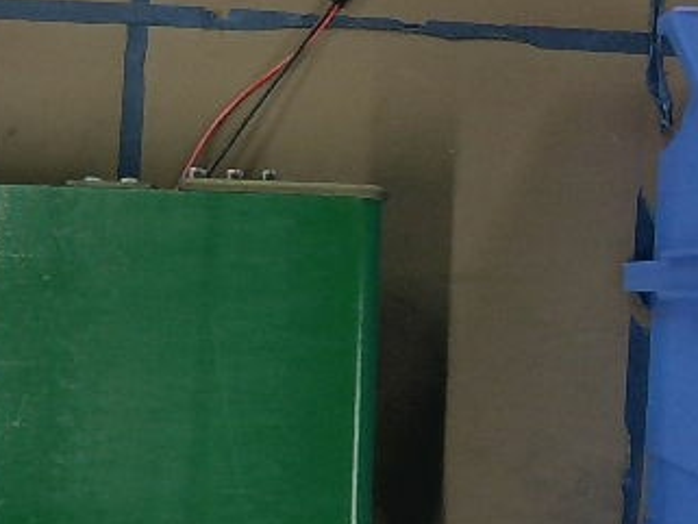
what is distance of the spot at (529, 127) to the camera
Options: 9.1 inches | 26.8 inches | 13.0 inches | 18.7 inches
18.7 inches
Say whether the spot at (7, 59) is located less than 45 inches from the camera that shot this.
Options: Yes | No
Yes
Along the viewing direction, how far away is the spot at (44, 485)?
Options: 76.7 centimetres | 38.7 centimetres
38.7 centimetres
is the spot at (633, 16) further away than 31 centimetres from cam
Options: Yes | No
Yes
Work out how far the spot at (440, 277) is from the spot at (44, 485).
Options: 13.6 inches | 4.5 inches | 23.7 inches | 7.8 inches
7.8 inches
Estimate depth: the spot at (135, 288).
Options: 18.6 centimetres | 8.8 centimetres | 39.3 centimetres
39.3 centimetres
